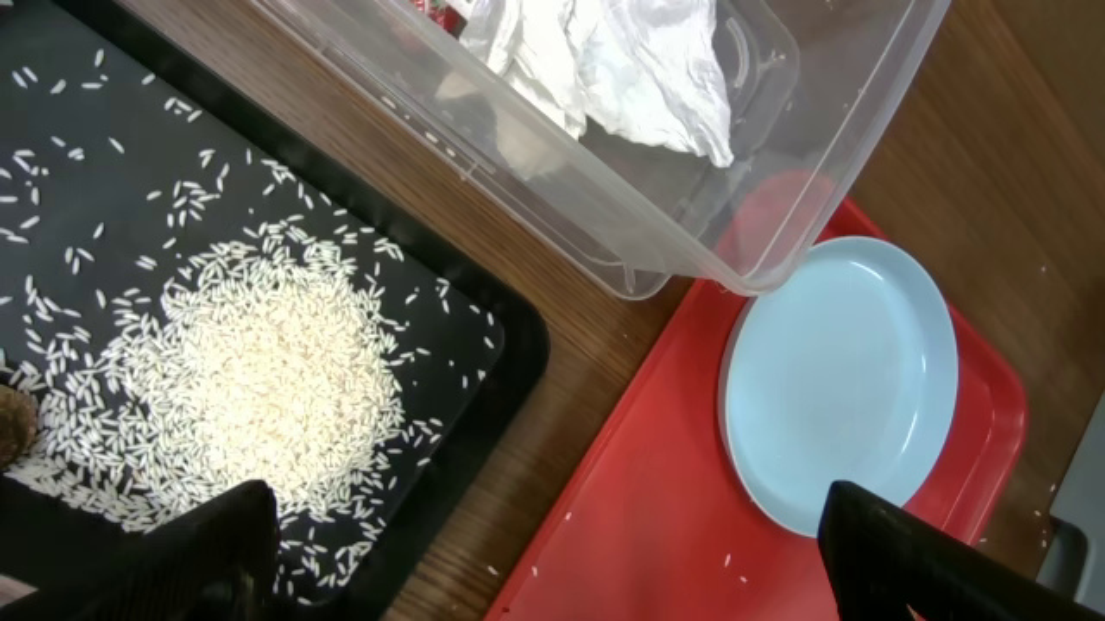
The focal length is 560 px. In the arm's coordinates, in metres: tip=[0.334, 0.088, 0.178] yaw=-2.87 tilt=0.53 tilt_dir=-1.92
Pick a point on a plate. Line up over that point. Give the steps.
Plate: pixel (838, 385)
Going straight down, the gripper lands at: (426, 369)
Error right in the image ≈ 0.260 m
Error up in the image ≈ -0.018 m
Image right, in the arm's axes = (cos(yaw), sin(yaw)) = (cos(-2.87), sin(-2.87)) = (-0.963, -0.268)
Image up, in the arm's axes = (-sin(yaw), cos(yaw)) = (0.268, -0.963)
Move = error right * image right + error up * image up = 0.260 * (-0.963, -0.268) + (-0.018) * (0.268, -0.963) = (-0.255, -0.052) m
Goal = tip + move = (0.334, 0.088) + (-0.255, -0.052) = (0.079, 0.036) m
Length of the move = sqrt((-0.255)^2 + (-0.052)^2) = 0.260 m
Already lined up (within 0.02 m)? 0.260 >= 0.02, so no
